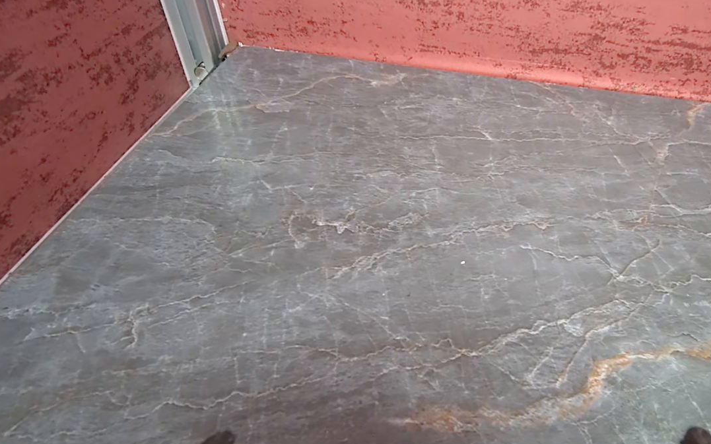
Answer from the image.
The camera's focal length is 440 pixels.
1. How far is point [172, 415] to point [685, 64], in cm? Format: JSON
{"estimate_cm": 46.1}
2. what's the gap in depth from point [172, 415] to point [262, 34]
Report lengths in cm. Format: JSON
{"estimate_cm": 25.3}
3. Depth estimate for point [250, 132], please. Report lengths in cm. Format: JSON
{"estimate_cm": 35.6}
4. What depth would a depth sensor at the camera report for point [427, 136], in cm? Format: JSON
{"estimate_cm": 33.8}
5. Less than 55cm from the camera: is that where point [440, 212] is? Format: JSON
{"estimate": true}
